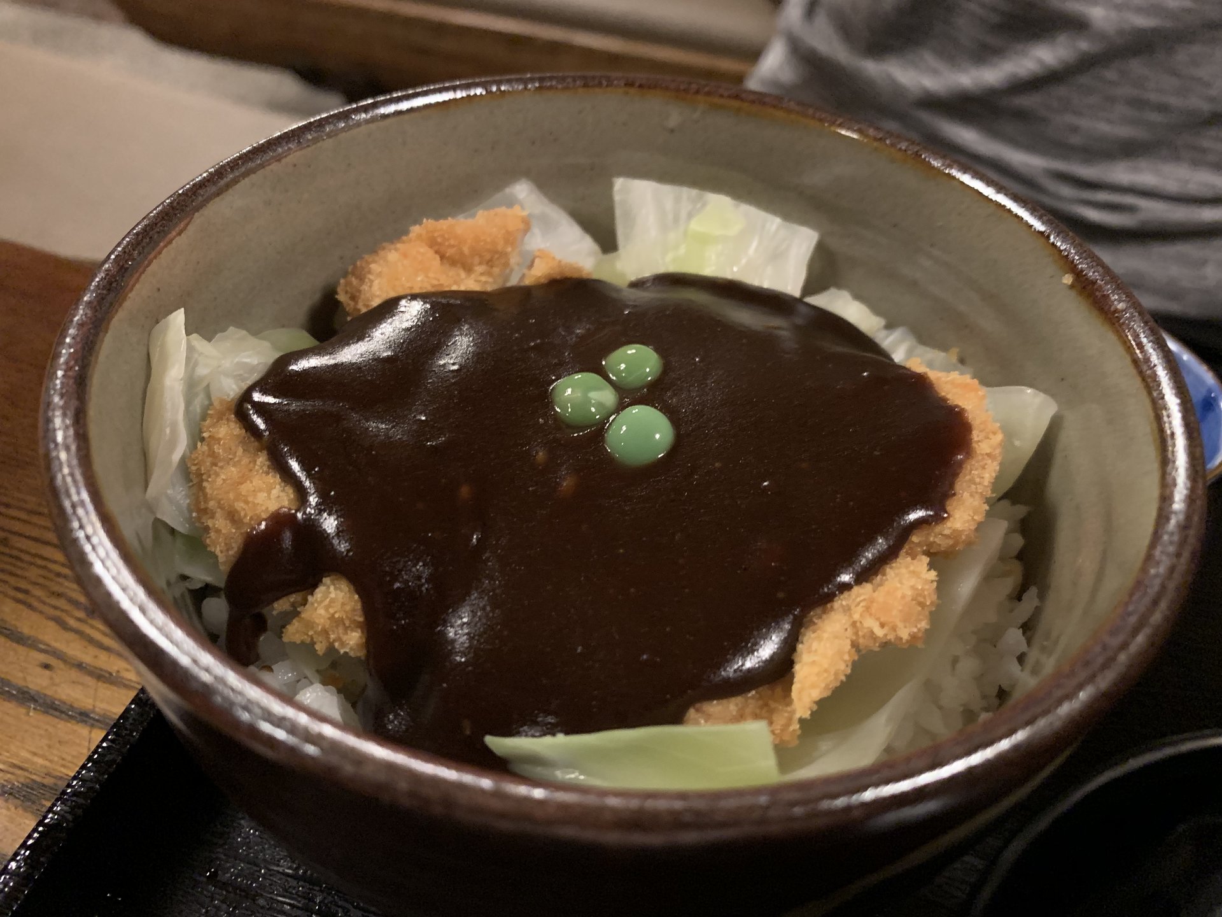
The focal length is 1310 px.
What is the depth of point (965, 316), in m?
0.25
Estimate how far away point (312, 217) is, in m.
0.24
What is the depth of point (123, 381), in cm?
20.6
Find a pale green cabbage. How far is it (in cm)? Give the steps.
Location: (648, 757)
Edge pixels: (489, 747), (775, 757)
Apparent span = sqrt((775 - 489)^2 + (757 - 747)^2) = 286 px
Real span ≈ 3.9 cm
Depth = focal length * real span / apparent span = 1310 * 3.9 / 286 = 17.9 cm
